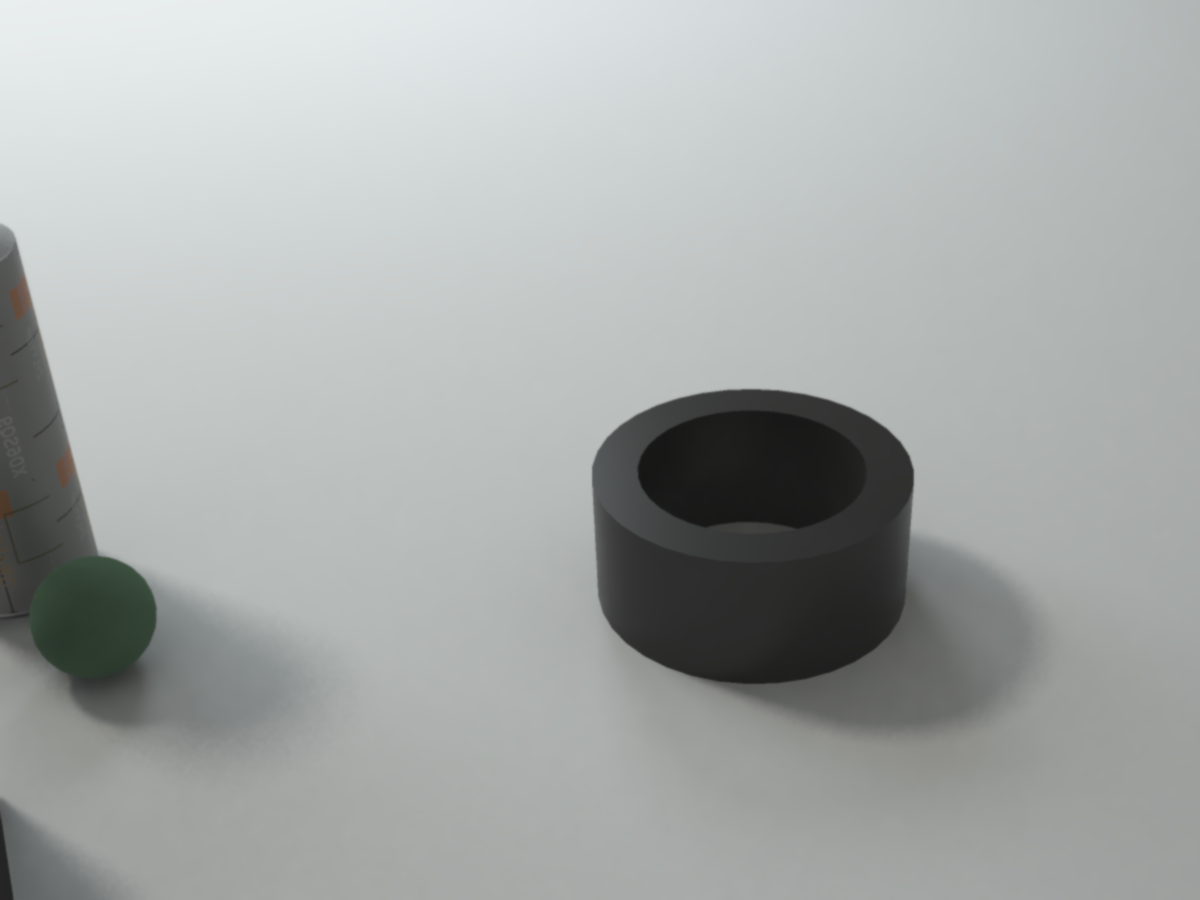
What depth would a depth sensor at the camera report for the ball at <93, 616> (inches)? A rough figure will do. Write numbers in words.

nineteen inches

Depth of the point at <518, 16> from the viewer (inches)? A rough figure will do. Write numbers in words.

forty-five inches

40 inches: is the point at <800, 355> farther than that from the camera?

no

